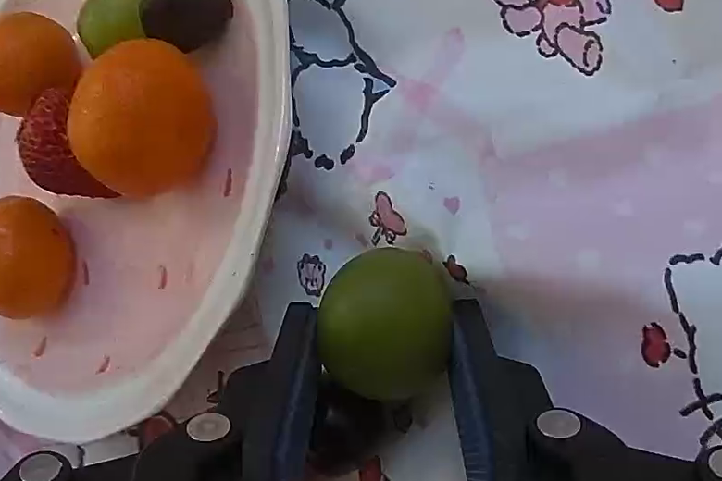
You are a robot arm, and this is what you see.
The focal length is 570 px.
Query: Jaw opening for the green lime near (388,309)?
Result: Approx. 3 centimetres
